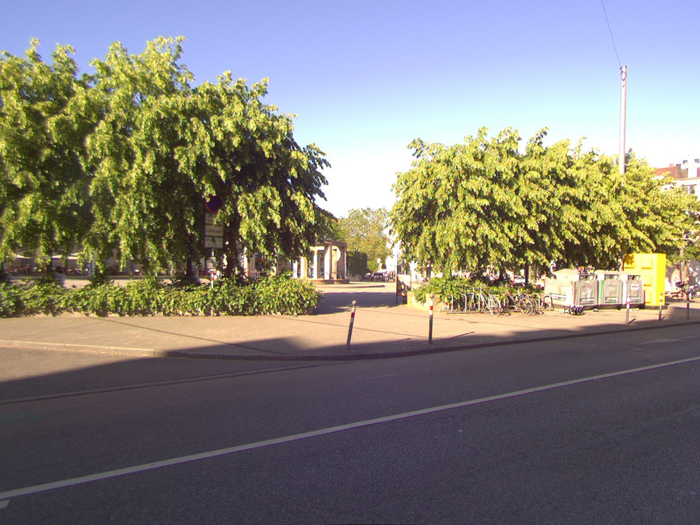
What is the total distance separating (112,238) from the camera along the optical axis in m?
13.0

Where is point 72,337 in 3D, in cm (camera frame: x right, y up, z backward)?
(-567, -148, -913)

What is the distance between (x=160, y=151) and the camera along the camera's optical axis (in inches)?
501

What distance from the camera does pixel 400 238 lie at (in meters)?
17.2

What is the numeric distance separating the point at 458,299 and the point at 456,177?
4.43m

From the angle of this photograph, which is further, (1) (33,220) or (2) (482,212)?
(2) (482,212)

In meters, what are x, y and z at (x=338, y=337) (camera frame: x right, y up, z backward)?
(-0.25, -1.64, -9.77)

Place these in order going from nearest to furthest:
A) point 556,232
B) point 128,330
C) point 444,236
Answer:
point 128,330 → point 444,236 → point 556,232

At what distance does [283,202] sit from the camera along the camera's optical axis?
14.2 m

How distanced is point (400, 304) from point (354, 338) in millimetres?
7991

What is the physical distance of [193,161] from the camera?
13.1 meters

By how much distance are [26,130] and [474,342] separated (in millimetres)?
12712

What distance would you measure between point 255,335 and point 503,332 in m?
6.08

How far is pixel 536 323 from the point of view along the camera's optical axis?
12444 mm

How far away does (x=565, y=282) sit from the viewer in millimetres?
16641

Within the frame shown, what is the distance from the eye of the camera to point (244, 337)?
961 centimetres

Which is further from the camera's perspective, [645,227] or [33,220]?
[645,227]

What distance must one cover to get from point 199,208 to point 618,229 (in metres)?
17.0

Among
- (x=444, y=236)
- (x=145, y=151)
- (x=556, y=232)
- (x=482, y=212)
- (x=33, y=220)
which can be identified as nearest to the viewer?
(x=145, y=151)

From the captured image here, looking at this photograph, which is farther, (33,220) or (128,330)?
(33,220)

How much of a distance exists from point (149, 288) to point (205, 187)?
344 cm

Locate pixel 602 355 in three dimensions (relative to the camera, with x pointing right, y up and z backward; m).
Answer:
(4.70, -1.66, -7.76)

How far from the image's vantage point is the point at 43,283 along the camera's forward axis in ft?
42.0
